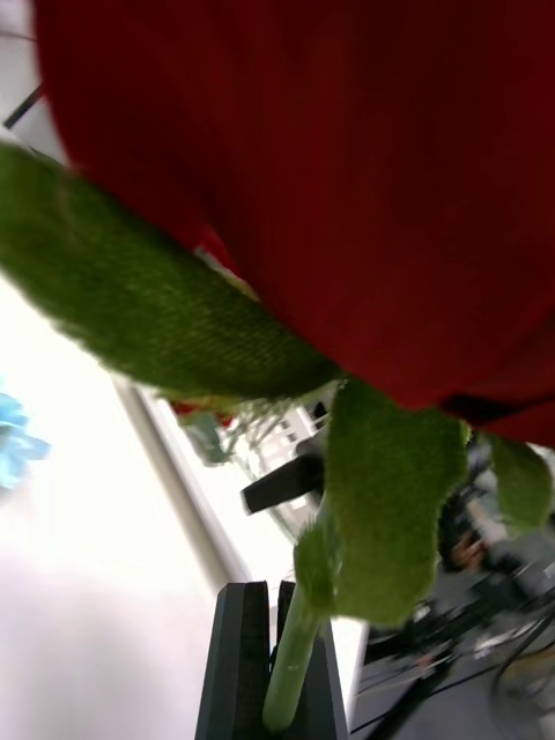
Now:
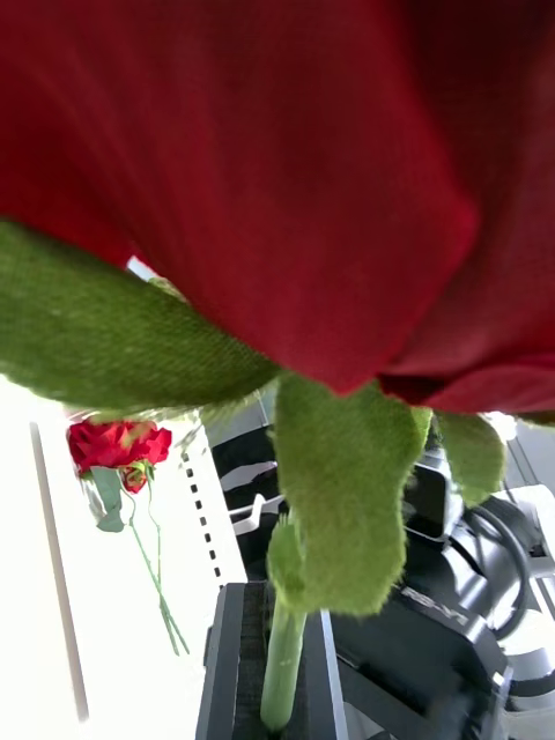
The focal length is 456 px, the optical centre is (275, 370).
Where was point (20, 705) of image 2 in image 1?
[191, 596]
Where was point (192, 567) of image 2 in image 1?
hidden
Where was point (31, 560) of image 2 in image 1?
[165, 495]
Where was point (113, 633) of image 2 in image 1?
[241, 538]
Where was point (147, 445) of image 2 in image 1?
hidden
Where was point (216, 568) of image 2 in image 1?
hidden
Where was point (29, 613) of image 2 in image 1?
[176, 533]
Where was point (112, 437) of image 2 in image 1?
hidden
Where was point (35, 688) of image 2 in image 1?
[197, 584]
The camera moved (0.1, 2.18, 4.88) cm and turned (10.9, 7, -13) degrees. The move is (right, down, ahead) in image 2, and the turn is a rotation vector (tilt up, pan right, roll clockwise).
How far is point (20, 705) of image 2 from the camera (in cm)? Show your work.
Match in image 1: (191, 596)
Lens distortion: too large to triangulate
Depth ≈ 36.4 cm
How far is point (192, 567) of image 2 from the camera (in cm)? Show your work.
Match in image 1: hidden, so can't triangulate
Depth ≈ 68.6 cm
